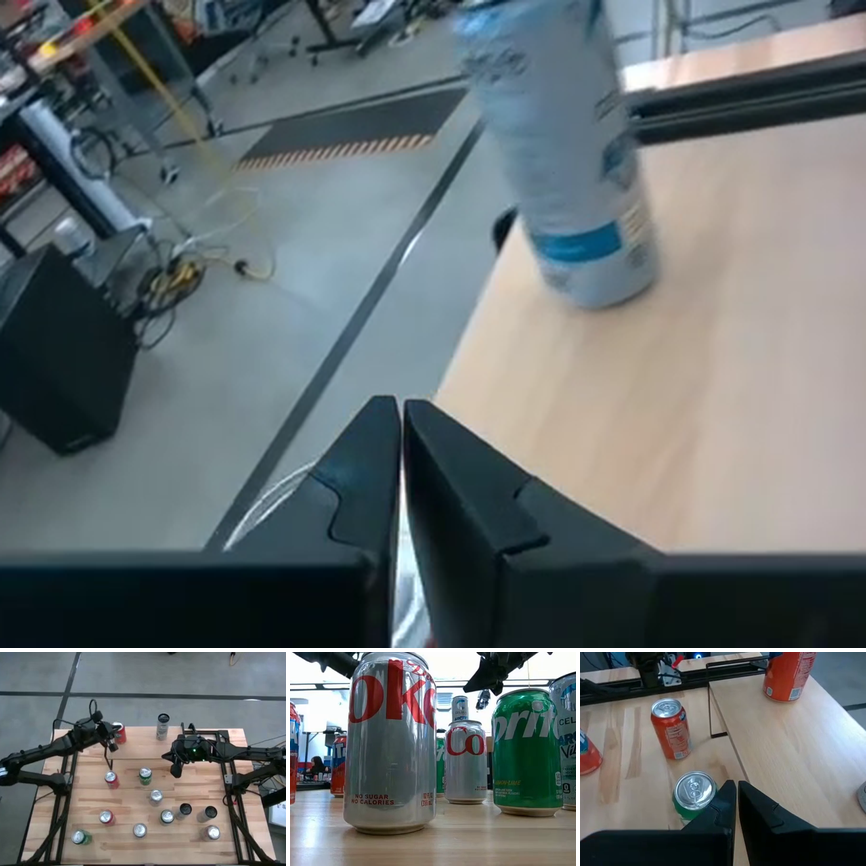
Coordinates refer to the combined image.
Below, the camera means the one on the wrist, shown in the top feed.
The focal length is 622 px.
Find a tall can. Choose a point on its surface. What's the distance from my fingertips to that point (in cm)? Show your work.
Where the fingertips would meet: pixel (401, 423), depth: about 11.0 cm
Tall can: pixel (565, 138), depth: about 24.3 cm
Ahead = object depth - fingertip depth = 24.3 - 11.0 = 13.3 cm
Right of the fingertips: about 7.7 cm
Down from the fingertips: about -8.9 cm
Total distance = sqrt(ahead^2 + right^2 + down^2) = sqrt(13.3^2 + 7.7^2 + (-8.9)^2) = 17.8 cm
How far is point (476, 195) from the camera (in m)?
2.288
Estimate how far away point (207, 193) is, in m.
3.529
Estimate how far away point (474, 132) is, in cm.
263.8
